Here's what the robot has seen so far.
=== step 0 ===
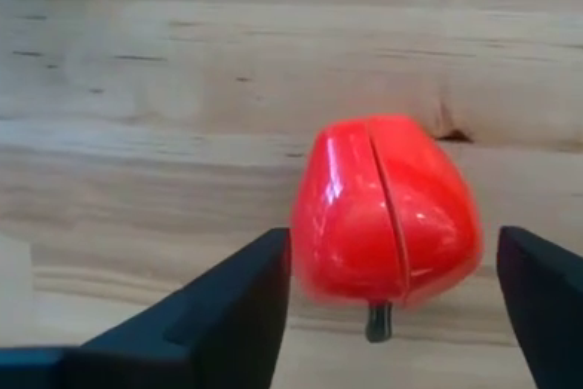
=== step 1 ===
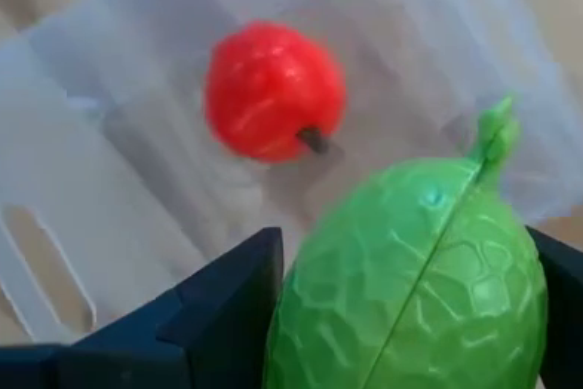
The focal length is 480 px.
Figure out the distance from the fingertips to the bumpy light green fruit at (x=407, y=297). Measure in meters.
0.04 m
